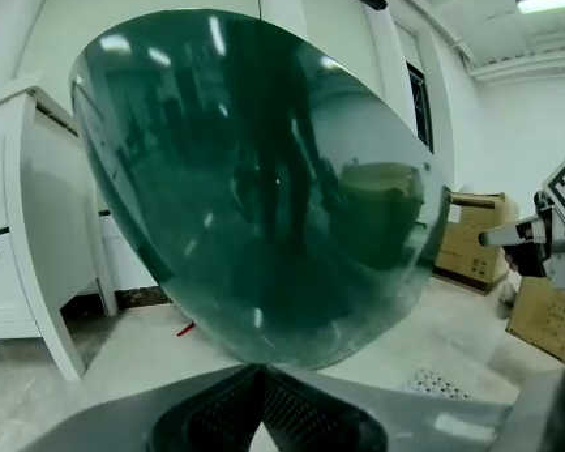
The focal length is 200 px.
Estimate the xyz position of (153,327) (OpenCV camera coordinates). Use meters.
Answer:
(-0.455, 0.345, 0.542)

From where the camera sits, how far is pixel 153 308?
26.18 inches

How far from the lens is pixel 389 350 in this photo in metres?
0.471

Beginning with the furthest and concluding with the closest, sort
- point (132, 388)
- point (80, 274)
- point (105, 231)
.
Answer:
point (105, 231) > point (80, 274) > point (132, 388)

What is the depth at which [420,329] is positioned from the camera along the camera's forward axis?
1.845ft

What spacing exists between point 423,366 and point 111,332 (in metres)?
0.999

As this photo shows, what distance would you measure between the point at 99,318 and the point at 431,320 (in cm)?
132.6

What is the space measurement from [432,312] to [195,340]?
0.909m

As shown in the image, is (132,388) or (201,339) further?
(201,339)

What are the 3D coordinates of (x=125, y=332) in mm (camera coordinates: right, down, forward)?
(-539, 349, 486)

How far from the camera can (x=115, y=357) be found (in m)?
0.365

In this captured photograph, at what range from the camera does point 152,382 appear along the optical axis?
12.33 inches

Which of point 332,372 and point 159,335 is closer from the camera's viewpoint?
point 332,372

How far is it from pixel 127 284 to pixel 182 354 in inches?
18.23

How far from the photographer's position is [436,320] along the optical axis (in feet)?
1.998

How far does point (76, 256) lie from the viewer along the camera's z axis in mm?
433

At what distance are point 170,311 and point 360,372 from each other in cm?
70.8

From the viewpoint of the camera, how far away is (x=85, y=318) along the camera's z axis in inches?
20.62

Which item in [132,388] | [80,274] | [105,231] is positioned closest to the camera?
[132,388]

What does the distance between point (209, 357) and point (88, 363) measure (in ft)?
1.236

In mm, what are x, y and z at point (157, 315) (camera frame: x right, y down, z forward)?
(-489, 337, 620)

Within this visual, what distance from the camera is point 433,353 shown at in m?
0.436

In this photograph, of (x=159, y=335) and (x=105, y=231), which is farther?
(x=105, y=231)
